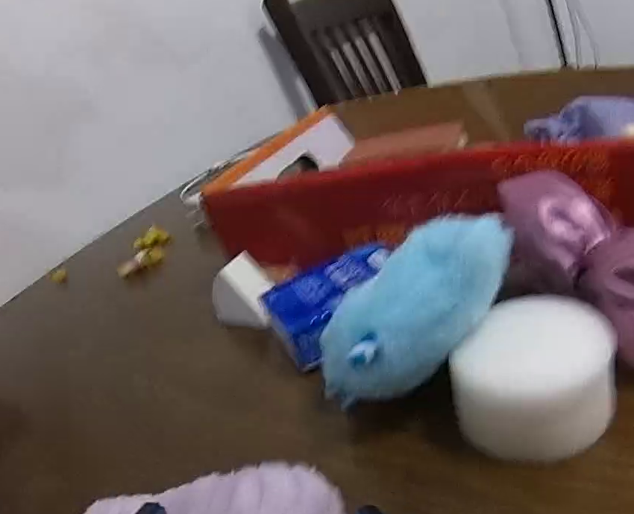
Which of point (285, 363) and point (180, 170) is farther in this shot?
point (180, 170)

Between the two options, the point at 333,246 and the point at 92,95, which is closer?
the point at 333,246

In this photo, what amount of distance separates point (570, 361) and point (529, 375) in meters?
0.01

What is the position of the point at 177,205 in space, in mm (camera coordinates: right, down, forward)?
(-172, -69, 687)

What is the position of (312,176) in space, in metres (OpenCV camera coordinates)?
(-0.002, -0.045, 0.310)

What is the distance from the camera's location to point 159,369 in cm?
30.9

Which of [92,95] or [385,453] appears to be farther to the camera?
[92,95]

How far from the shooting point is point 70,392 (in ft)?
1.06

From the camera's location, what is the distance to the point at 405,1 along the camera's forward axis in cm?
127.6

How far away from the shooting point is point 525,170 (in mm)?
257

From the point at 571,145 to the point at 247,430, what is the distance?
20.2 cm

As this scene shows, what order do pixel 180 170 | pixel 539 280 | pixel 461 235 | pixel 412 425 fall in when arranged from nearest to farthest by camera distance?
pixel 461 235 → pixel 412 425 → pixel 539 280 → pixel 180 170

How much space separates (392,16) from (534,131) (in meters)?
0.86

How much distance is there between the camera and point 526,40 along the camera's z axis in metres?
1.78

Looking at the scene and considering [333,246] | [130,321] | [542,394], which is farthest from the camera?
[130,321]

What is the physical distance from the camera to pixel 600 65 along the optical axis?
1.63 metres

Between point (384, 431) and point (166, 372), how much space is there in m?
0.15

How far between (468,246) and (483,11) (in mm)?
1736

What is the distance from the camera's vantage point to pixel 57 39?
64.3cm

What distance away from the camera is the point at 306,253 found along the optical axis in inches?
13.21

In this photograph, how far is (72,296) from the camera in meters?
0.51

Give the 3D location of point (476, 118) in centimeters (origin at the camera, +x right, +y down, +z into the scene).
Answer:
(14.0, -12.7, 47.1)

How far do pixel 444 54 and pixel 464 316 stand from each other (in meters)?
1.39
